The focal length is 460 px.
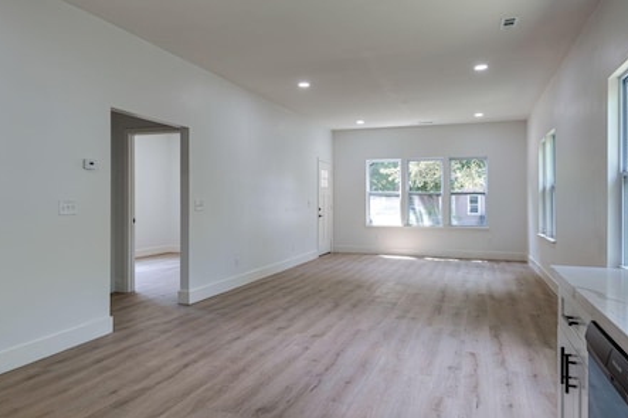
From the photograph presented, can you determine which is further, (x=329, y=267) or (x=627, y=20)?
(x=329, y=267)

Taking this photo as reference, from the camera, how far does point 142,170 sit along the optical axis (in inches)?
401

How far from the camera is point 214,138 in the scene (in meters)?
5.71

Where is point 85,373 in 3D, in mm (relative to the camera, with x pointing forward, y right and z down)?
(3156, -1567, 1127)

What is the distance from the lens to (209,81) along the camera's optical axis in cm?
556

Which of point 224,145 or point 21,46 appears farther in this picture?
point 224,145

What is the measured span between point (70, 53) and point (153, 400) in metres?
2.75

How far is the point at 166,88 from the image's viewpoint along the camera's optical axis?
4795 mm

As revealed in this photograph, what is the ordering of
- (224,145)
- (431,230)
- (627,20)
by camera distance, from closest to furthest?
1. (627,20)
2. (224,145)
3. (431,230)

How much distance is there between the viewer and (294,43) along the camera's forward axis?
4.51 m

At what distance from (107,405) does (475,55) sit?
4.64 metres

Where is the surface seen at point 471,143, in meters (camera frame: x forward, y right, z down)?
(9.55, 3.25, -1.36)

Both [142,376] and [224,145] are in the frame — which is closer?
[142,376]

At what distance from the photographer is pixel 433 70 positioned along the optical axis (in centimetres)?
546

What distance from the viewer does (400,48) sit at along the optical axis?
4.68 m

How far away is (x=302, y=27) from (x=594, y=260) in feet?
10.4

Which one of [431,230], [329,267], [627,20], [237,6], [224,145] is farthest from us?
[431,230]

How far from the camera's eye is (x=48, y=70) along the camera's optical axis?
3.48 meters

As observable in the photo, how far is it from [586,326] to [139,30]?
4.17 meters

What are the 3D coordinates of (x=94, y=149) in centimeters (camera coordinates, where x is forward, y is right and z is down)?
(390, -188, -51)

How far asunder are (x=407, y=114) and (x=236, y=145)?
141 inches

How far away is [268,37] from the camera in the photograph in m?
4.36

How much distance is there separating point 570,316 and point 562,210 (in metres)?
3.92
